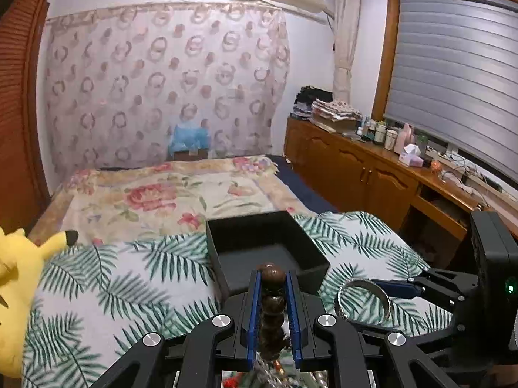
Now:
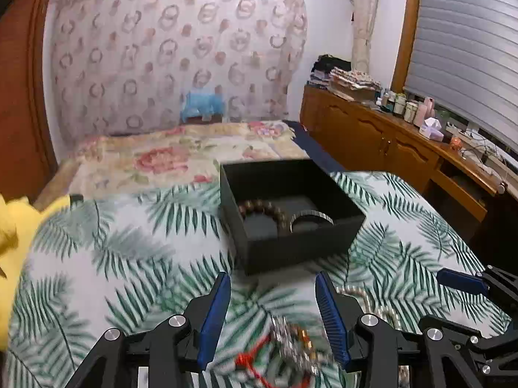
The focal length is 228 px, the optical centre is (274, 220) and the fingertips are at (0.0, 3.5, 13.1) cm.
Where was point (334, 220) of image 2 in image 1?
[302, 269]
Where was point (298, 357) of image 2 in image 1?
[272, 381]
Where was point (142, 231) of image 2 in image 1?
[141, 277]
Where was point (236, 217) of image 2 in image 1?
[219, 270]
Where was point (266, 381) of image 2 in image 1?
out of view
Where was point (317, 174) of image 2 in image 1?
[291, 227]
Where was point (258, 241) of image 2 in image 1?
[237, 291]
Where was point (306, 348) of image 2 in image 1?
[279, 374]
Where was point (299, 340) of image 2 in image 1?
[273, 367]
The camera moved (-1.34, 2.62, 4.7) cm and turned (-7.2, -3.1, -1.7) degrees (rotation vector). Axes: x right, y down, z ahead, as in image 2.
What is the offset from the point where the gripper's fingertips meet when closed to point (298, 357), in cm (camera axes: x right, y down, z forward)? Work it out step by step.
In image 1: (272, 381)
Lens distortion: too large to triangulate
Depth ≈ 14.8 cm
Right of the camera ≈ 1.8 cm
Down from the camera ≈ 10.3 cm
From the fingertips = (right, down, depth) − fingertips = (1.8, 10.3, 14.8) − (0.0, 3.5, 13.1) = (1.8, 6.8, 1.7) cm
Would the fingertips close on that exact spot? no
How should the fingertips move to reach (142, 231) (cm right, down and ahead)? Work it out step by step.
In image 1: (141, 277)
Lens distortion: too large to triangulate
Depth ≈ 24.1 cm
Right of the camera ≈ -15.8 cm
Down from the camera ≈ 1.3 cm
From the fingertips = (right, down, depth) − fingertips = (-15.8, 1.3, 24.1) − (0.0, 3.5, 13.1) = (-15.8, -2.2, 11.0) cm
Would the fingertips close on that exact spot? no
